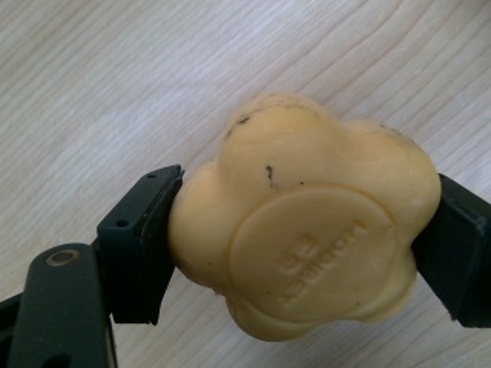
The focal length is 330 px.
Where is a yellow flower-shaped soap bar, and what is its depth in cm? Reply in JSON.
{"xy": [299, 215], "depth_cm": 6.6}
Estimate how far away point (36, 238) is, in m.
0.13
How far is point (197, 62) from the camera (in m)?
0.12
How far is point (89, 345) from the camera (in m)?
0.05
